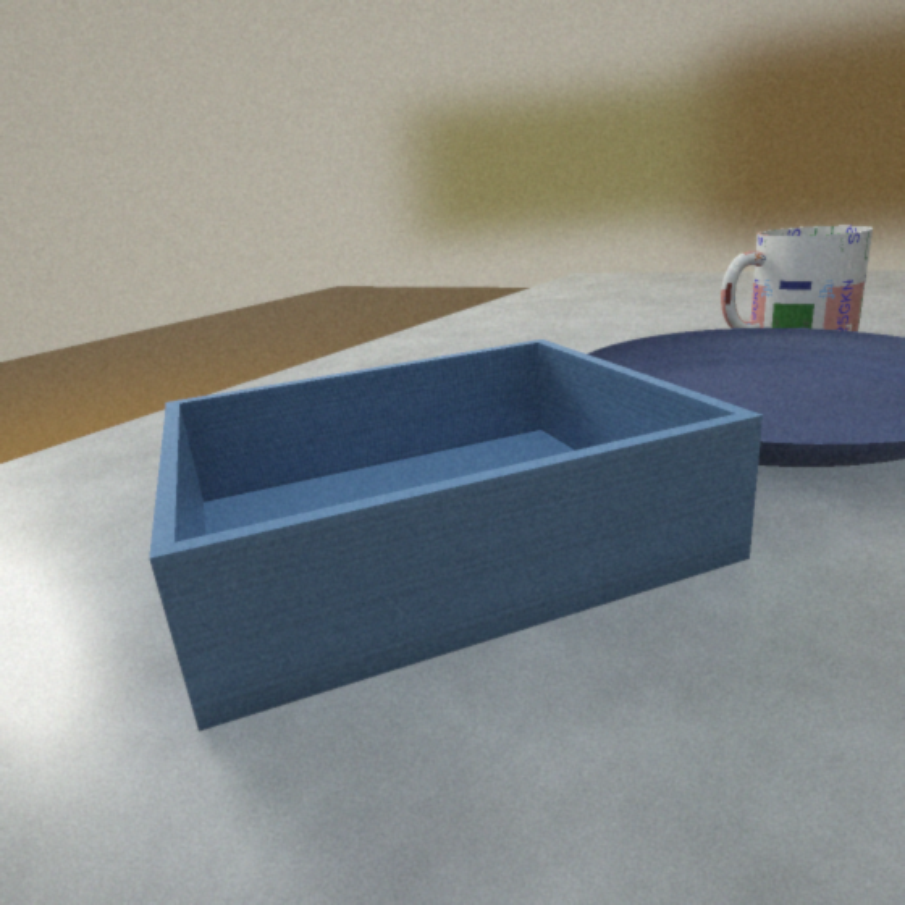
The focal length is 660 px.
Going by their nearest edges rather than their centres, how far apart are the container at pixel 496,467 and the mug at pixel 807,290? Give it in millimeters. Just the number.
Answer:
204
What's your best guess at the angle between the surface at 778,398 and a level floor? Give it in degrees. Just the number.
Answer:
0
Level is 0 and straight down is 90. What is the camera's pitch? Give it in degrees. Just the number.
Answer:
21
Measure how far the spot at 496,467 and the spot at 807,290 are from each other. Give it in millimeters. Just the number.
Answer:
291
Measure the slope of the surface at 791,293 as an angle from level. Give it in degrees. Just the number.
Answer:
90
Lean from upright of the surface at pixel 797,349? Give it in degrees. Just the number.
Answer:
55
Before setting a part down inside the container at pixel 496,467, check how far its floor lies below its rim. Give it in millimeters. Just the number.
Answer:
50
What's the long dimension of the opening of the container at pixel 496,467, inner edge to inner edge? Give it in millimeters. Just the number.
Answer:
183
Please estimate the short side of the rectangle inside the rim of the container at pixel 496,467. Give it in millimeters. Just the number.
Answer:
147
